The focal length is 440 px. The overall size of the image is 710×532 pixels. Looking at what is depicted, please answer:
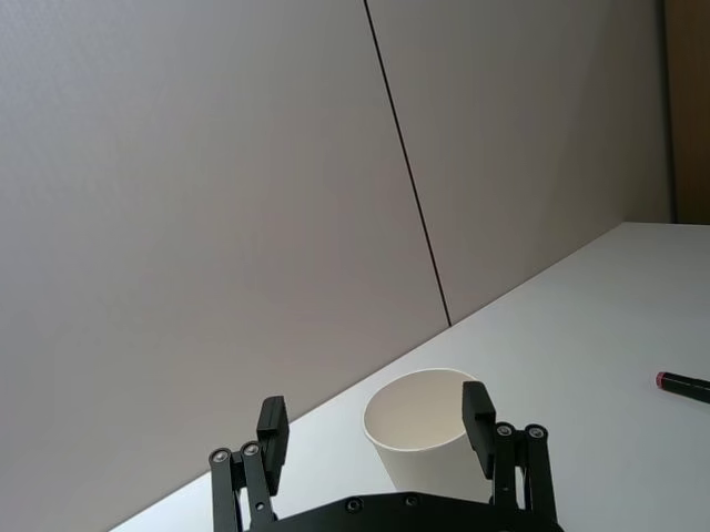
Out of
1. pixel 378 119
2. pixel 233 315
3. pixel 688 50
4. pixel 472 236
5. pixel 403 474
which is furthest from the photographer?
pixel 688 50

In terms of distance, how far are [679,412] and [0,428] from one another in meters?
0.59

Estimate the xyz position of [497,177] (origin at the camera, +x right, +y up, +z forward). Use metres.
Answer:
(0.202, 0.118, 0.628)

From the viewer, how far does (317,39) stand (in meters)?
0.48

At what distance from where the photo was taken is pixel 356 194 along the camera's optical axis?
1.733 ft

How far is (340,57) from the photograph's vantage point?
19.53 inches

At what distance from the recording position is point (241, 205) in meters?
0.46

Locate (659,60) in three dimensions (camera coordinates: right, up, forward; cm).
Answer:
(52.4, 34.5, 75.0)

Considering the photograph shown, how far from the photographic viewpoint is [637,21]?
2.336 ft

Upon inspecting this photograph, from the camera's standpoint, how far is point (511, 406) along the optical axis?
43.7cm

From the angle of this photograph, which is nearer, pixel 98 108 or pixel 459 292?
pixel 98 108

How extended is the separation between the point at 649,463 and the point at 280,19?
530mm

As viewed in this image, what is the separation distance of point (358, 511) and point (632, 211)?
0.84m

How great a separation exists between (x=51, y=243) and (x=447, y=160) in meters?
0.46

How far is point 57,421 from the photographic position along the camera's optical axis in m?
0.41

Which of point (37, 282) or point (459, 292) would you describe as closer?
point (37, 282)

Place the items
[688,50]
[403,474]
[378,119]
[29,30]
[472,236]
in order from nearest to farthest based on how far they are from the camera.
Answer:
1. [403,474]
2. [29,30]
3. [378,119]
4. [472,236]
5. [688,50]

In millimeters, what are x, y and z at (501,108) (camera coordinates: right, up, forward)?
(204, 214, 613)

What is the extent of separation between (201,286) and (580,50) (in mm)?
649

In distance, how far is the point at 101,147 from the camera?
15.60 inches

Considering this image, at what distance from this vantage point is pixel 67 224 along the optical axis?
391mm

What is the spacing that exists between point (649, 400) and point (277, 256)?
1.280 feet

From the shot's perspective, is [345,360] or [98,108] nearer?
[98,108]
